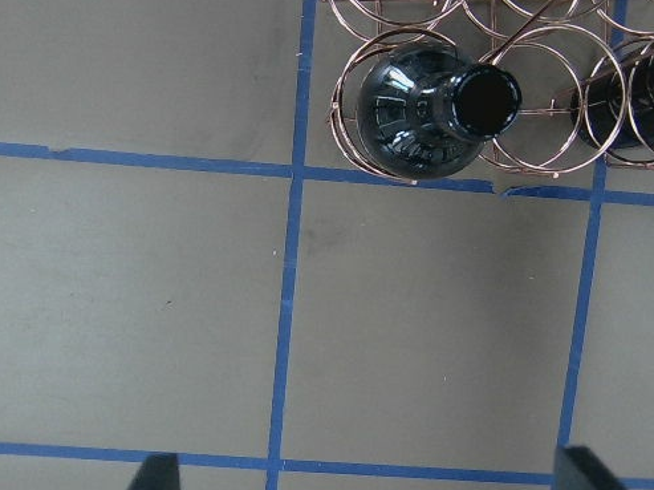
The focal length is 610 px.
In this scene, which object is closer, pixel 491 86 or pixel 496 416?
pixel 491 86

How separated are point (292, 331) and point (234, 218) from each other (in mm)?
101

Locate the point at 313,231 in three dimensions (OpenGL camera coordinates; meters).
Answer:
(-0.010, 0.010, -0.479)

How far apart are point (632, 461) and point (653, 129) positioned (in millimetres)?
299

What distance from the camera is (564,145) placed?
476 mm

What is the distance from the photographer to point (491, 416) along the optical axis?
50.7cm

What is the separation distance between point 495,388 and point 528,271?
99 mm

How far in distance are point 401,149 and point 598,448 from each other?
355mm

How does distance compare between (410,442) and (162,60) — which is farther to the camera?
(410,442)

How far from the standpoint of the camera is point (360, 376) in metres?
0.50

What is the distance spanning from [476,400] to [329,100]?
0.882 ft

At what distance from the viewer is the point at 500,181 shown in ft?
1.57

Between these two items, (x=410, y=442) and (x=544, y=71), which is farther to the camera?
(x=410, y=442)

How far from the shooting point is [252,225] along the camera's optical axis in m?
0.48

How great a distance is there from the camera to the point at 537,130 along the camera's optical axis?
1.556 feet

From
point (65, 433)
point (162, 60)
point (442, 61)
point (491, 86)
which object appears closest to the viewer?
point (491, 86)

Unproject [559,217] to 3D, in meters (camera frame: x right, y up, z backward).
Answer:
(0.183, 0.022, -0.486)

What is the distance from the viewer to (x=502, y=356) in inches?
19.68

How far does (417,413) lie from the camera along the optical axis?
0.50 meters

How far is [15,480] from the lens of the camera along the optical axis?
1.633ft

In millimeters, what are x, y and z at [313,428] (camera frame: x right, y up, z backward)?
(-11, -149, -502)

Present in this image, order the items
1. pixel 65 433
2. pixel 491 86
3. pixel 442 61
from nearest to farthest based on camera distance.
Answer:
pixel 491 86, pixel 442 61, pixel 65 433
